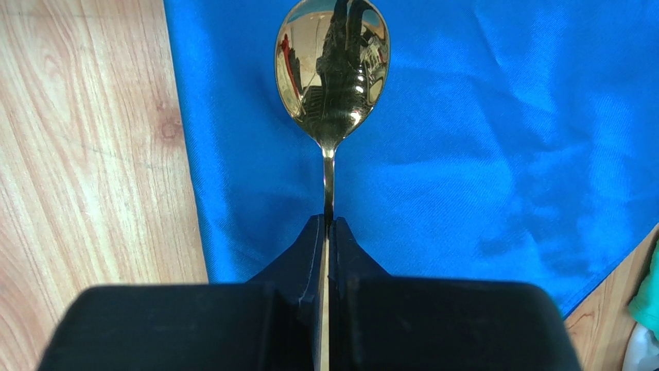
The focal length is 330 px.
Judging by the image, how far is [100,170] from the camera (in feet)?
0.421

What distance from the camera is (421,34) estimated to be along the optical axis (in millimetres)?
144

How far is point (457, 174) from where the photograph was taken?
0.172 m

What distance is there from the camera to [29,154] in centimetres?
12.0

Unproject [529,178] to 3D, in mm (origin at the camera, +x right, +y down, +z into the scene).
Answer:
(115, -3, 185)

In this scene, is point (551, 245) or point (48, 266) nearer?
point (48, 266)

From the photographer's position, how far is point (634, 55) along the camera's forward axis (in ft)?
0.577

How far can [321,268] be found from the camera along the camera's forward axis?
0.089 metres

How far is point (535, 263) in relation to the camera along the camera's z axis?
0.684 ft

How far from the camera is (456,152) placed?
0.168 metres

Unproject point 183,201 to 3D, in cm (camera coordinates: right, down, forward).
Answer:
(-6.0, 0.7, 14.0)

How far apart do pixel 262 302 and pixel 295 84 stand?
3.57 inches

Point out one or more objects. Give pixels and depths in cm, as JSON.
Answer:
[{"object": "glossy gold metal spoon", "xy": [332, 70], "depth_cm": 11.0}]

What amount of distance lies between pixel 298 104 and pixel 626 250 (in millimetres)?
251

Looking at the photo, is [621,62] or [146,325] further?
[621,62]

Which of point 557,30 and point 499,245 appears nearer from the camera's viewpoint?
point 557,30

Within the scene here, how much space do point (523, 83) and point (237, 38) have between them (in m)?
0.138

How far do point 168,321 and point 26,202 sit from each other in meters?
0.136
